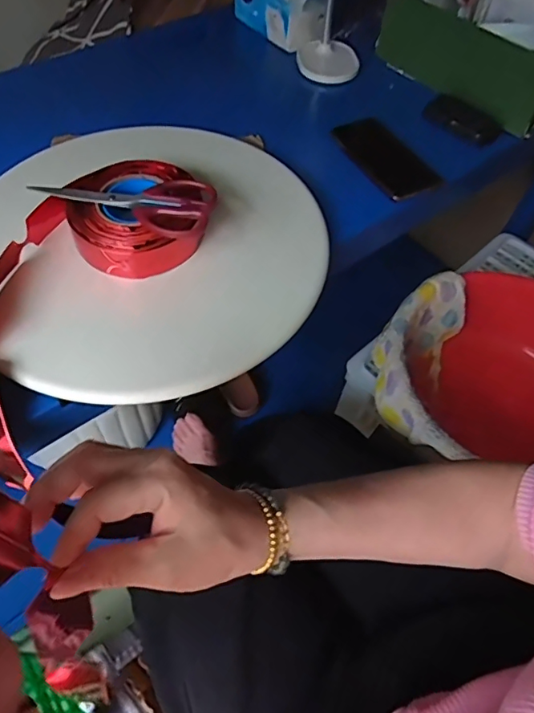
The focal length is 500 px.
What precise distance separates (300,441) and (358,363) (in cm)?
23.1

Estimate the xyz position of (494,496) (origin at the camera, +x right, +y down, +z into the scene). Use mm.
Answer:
(147, 90, 339)

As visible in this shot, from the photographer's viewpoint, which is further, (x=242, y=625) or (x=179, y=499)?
(x=242, y=625)

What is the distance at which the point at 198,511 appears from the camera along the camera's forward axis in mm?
265

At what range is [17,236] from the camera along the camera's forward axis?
50.8cm

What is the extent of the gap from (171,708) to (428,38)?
0.90 metres

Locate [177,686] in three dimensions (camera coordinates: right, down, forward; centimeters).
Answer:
(-8.0, 29.1, 46.0)

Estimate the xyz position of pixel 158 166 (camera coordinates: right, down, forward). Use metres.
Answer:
(-0.125, -0.218, 0.564)

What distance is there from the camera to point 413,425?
0.62 metres

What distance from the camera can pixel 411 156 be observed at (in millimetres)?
675

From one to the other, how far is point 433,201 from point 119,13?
3.273 feet

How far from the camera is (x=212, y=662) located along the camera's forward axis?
0.45 metres

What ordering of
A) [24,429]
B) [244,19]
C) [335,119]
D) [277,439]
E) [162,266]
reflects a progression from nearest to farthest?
1. [24,429]
2. [162,266]
3. [277,439]
4. [335,119]
5. [244,19]

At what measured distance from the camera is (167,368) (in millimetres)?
486

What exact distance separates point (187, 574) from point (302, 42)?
0.87 meters

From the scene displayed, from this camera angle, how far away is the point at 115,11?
46.95 inches

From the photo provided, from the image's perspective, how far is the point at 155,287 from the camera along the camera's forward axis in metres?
0.53

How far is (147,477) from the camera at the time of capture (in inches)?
10.12

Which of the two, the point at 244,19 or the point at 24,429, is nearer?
the point at 24,429

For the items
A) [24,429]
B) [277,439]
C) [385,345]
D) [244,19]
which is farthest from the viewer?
[244,19]

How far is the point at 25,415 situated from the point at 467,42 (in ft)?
2.41

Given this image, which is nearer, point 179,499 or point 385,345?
point 179,499

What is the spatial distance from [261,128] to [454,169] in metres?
0.41
